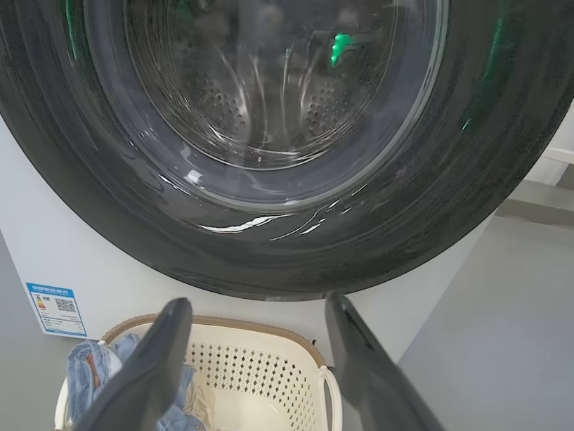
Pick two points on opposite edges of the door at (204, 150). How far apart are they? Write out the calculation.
Actual size ≈ 46.5 cm
Edges: (22, 150), (543, 150)
Apparent size = 543 - 22 = 521 px
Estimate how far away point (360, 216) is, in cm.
35.2
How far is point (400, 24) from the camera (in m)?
0.29
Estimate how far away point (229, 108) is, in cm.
36.8
